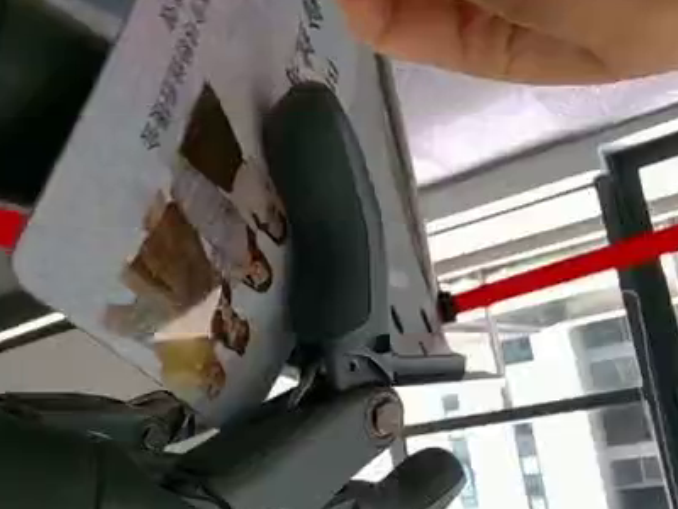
Say the depth of the spot at pixel (460, 419). Use m. Roughly is fine. Number only.
Answer: 3.8
Which is farther from the spot the photo was taken from, the spot at pixel (617, 370) or the spot at pixel (424, 87)?
Answer: spot at pixel (617, 370)
Range to the spot at pixel (594, 184) in m? Roughly is fine. Number only.
Answer: 3.4
depth of the spot at pixel (560, 506)
Use m. Roughly is fine. Number only.
Answer: 3.5
